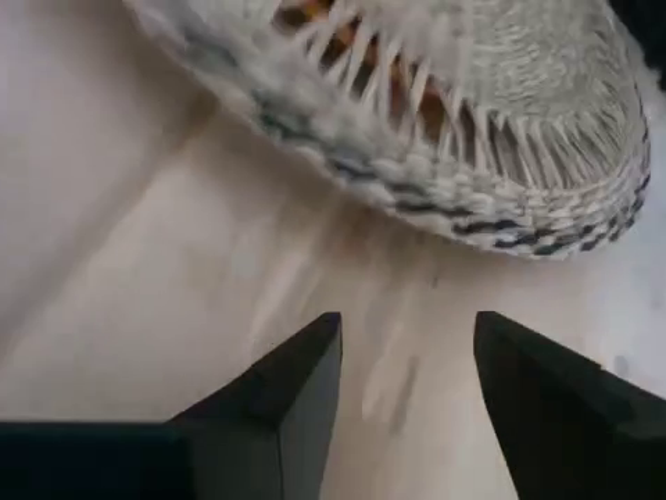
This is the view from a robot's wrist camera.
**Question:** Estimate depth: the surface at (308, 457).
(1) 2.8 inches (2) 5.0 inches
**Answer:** 1

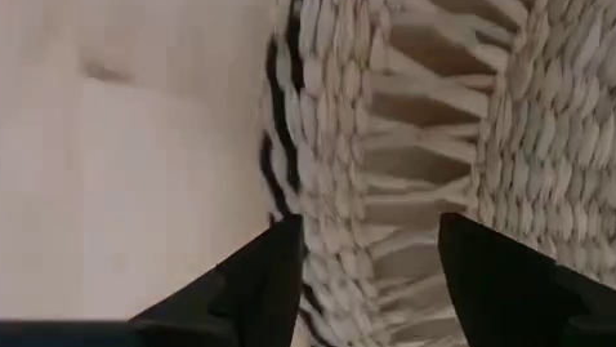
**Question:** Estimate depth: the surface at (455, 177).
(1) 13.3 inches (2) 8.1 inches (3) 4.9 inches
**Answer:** 3

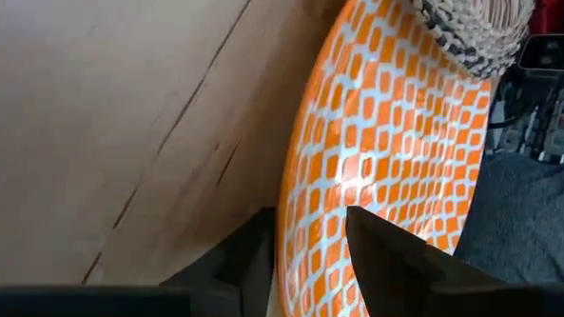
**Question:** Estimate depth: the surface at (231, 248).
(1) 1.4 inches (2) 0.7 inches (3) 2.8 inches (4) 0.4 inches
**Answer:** 3

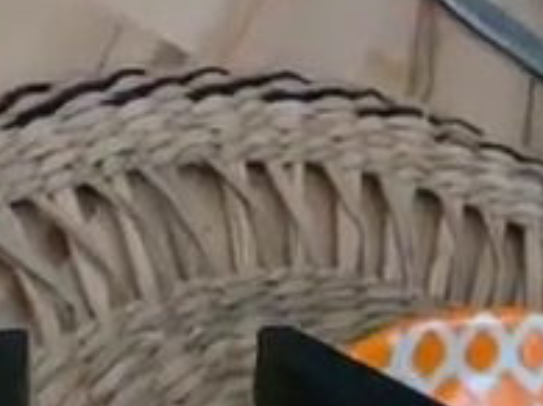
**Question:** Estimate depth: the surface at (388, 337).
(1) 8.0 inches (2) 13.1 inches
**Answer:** 1

